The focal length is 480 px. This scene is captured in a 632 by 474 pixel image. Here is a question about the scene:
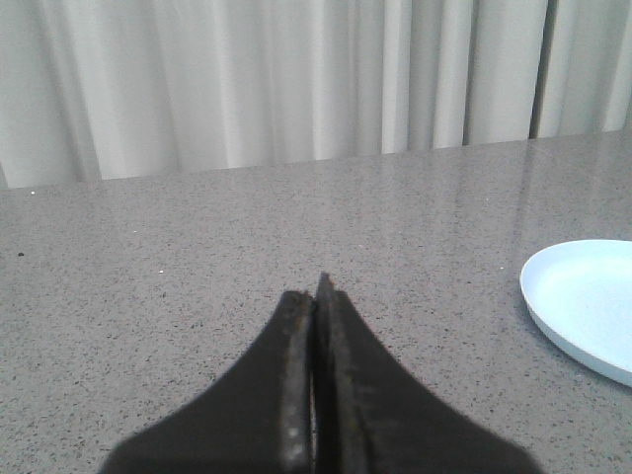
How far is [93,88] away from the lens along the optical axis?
0.656 m

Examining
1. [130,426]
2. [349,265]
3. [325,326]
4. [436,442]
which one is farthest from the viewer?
[349,265]

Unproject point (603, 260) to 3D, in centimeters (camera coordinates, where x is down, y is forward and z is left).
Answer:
(4.1, 43.9, -25.8)

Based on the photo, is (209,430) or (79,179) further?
(79,179)

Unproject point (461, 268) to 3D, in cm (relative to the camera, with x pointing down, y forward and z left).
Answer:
(4.9, 45.2, -13.5)

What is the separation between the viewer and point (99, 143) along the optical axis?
694 mm

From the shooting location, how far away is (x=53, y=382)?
34.4cm

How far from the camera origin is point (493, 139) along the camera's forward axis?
79.9cm

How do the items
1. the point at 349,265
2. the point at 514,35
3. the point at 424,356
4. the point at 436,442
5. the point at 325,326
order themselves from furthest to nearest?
the point at 514,35
the point at 349,265
the point at 424,356
the point at 325,326
the point at 436,442

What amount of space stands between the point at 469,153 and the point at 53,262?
57.5 cm

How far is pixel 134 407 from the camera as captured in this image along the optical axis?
321 mm

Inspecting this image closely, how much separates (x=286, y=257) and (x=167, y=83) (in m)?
0.359

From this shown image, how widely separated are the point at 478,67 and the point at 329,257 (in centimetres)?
45.6

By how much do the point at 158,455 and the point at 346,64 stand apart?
699 mm

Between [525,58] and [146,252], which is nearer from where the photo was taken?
[146,252]

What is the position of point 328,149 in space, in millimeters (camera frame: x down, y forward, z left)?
(-101, 744, -18)

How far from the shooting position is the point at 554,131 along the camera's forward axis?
0.802 metres

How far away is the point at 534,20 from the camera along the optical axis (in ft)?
2.347

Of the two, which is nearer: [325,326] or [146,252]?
[325,326]

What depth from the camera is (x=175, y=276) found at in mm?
464

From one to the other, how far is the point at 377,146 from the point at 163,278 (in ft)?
1.398

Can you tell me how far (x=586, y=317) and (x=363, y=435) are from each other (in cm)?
37.7

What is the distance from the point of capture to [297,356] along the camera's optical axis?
0.281 feet
